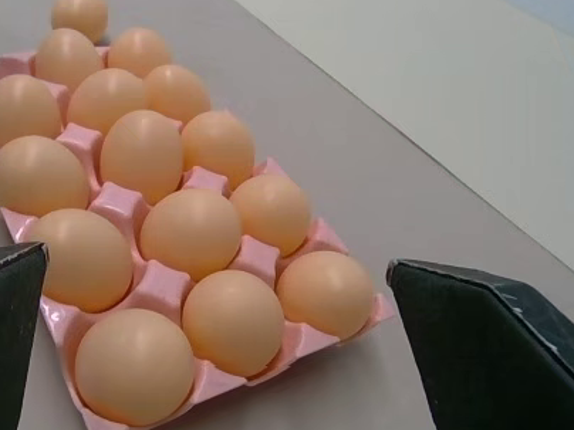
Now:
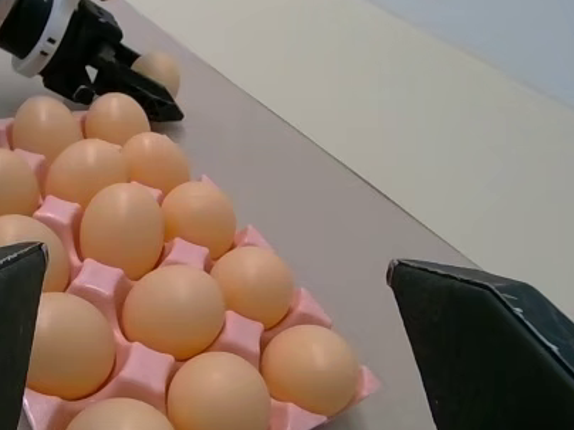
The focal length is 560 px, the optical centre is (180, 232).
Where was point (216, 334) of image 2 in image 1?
[232, 256]
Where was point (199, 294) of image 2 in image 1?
[216, 219]
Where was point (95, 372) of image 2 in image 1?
[114, 286]
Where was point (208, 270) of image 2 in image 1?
[226, 195]
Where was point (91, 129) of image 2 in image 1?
[113, 62]
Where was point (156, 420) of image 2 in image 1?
[171, 333]
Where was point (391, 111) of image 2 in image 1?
[421, 53]
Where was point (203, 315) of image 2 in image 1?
[220, 238]
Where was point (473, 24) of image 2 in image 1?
out of view
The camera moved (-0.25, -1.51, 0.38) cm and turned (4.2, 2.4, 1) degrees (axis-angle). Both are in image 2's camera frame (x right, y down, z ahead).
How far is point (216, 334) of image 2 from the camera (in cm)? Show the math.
Same point in image 1: (232, 256)
Lens distortion: small
Corrected for the turn = (232, 256) rotated by (-4.2, -2.4, -1) degrees = (209, 296)
Shift in y = 296 − 334 = -38 px
Pixels from centre = 296 − 232 = 64 px
Depth = (focal length × move down − pixels from centre × move ahead) / shift = (560 × (-1.51) − 64 × 0.38) / (-38) = (-845.6 − 24.32) / (-38) = -869.92 / (-38) = 22.9 cm
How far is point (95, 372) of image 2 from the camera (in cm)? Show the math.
Same point in image 1: (114, 286)
Lens distortion: small
Corrected for the turn = (114, 286) rotated by (-4.2, -2.4, -1) degrees = (91, 330)
Shift in y = 330 − 372 = -42 px
Pixels from centre = 330 − 232 = 98 px
Depth = (focal length × move down − pixels from centre × move ahead) / shift = (560 × (-1.51) − 98 × 0.38) / (-42) = (-845.6 − 37.24) / (-42) = -882.84 / (-42) = 21.0 cm
